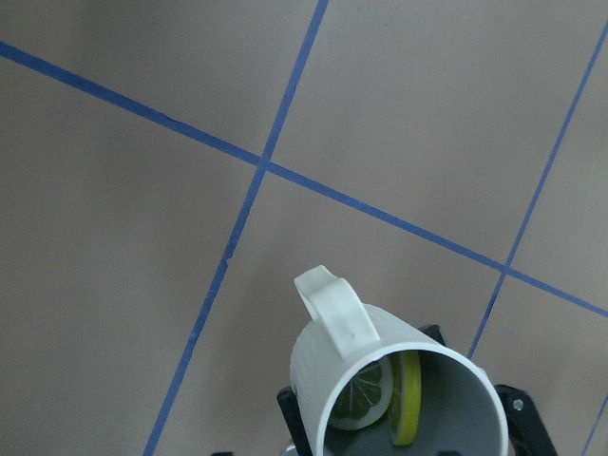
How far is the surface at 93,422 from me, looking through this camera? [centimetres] 41.9
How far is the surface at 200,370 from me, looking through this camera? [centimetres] 45.6
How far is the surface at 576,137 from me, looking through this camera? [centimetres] 63.3
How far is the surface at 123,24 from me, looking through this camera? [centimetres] 36.4
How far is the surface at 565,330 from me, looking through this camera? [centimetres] 71.7
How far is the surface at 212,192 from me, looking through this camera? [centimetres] 42.4
